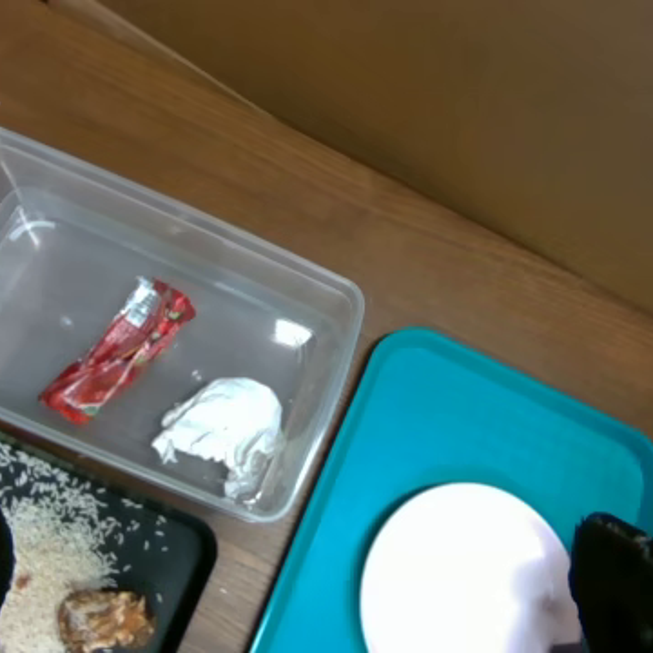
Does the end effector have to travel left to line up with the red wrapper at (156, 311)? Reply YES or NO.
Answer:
YES
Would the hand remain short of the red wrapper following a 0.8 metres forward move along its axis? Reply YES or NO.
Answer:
NO
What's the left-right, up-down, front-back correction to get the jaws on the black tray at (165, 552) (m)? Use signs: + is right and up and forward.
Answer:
-0.10, -0.29, +0.27
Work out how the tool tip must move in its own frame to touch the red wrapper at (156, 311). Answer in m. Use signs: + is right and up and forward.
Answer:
-0.11, -0.13, +0.36
